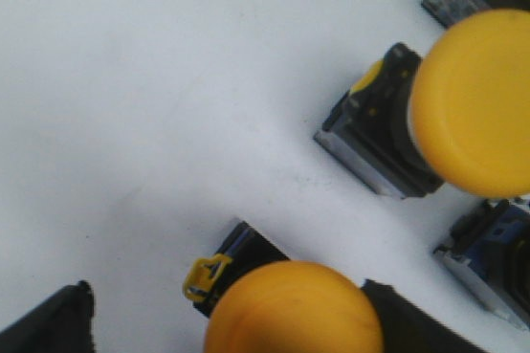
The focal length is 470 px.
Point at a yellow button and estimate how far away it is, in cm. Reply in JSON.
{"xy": [295, 340], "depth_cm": 9.6}
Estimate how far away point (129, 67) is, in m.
0.164
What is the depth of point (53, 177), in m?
0.164
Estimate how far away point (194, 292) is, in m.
0.133
